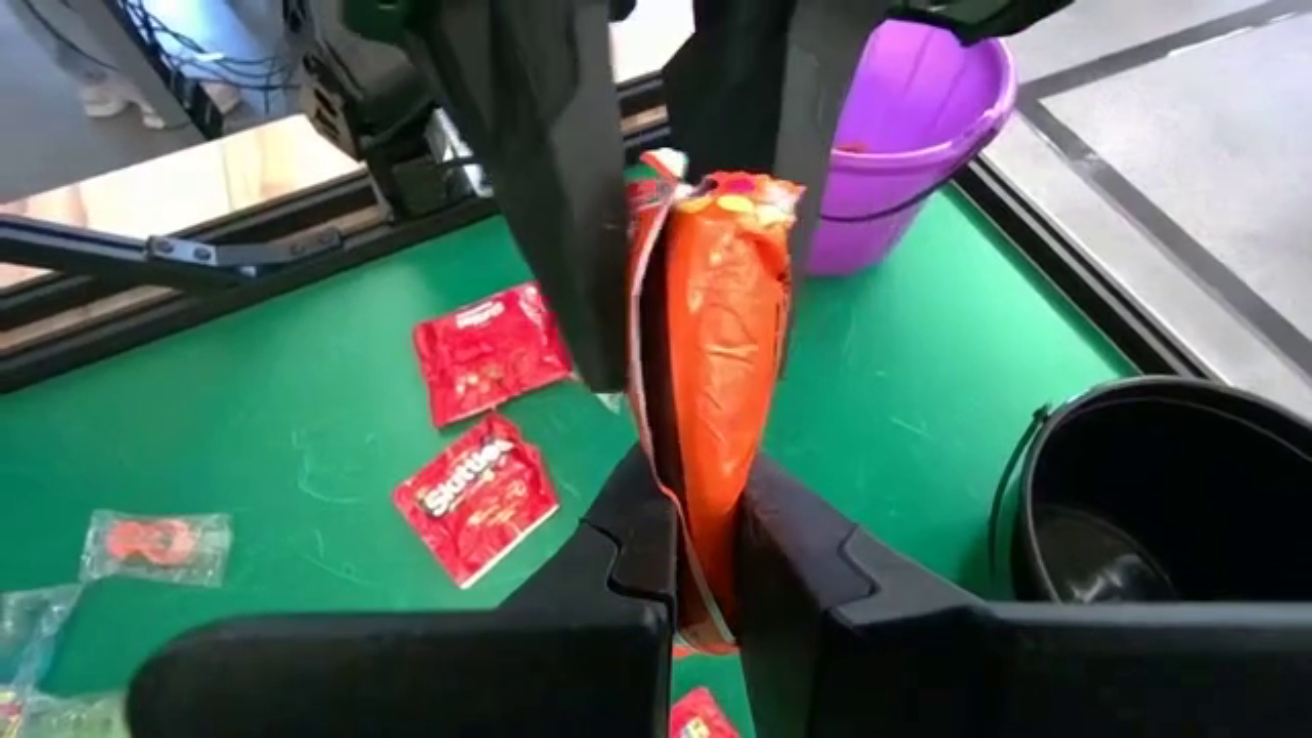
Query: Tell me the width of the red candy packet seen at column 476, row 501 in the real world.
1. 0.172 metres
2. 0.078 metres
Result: 2.
